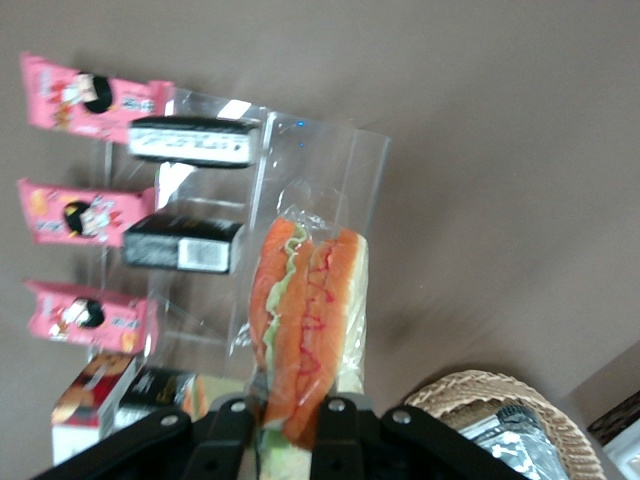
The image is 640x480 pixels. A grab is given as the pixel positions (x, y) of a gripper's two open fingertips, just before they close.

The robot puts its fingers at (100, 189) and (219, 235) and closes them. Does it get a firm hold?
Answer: No

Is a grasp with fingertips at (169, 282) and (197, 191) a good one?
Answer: Yes

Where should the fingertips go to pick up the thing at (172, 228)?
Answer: [[132, 223], [248, 261]]

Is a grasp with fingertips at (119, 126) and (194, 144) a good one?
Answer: No

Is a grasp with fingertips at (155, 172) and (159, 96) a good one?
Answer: Yes

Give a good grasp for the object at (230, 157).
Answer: [[205, 178], [207, 99]]

